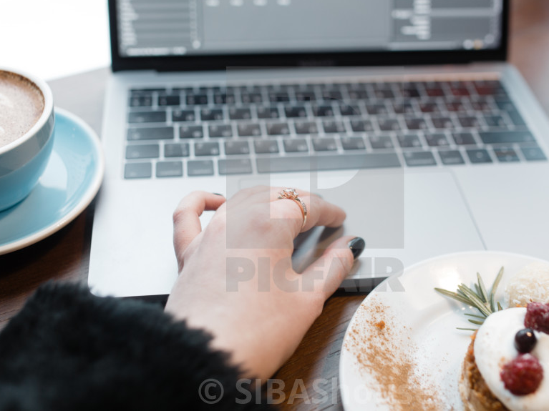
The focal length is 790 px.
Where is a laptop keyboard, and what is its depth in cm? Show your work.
Pixel: (322, 129)
Edge pixels: (127, 131), (524, 122)
Size in the image = √((524 - 127)² + (131 - 122)²) = 397 px
Real size ≈ 27.0 cm
Distance = focal length × real size / size in the image = 790 × 27.0 / 397 = 53.7 cm
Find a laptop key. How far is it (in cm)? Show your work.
Pixel: (327, 162)
Edge pixels: (258, 165), (397, 161)
Size in the image = √((397 - 258)² + (165 - 161)²) = 139 px
Real size ≈ 8.9 cm
Distance = focal length × real size / size in the image = 790 × 8.9 / 139 = 50.6 cm
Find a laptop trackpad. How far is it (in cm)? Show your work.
Pixel: (386, 216)
Edge pixels: (240, 183), (473, 224)
Size in the image = √((473 - 240)² + (224 - 183)²) = 237 px
Real size ≈ 14.0 cm
Distance = focal length × real size / size in the image = 790 × 14.0 / 237 = 46.7 cm
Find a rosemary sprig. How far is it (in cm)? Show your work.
Pixel: (477, 298)
Edge pixels: (441, 293), (496, 291)
Size in the image = √((496 - 441)² + (293 - 291)²) = 55 px
Real size ≈ 2.8 cm
Distance = focal length × real size / size in the image = 790 × 2.8 / 55 = 40.2 cm
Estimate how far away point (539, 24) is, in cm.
70.2
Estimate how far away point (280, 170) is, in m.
0.495
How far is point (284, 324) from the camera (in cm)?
38.5
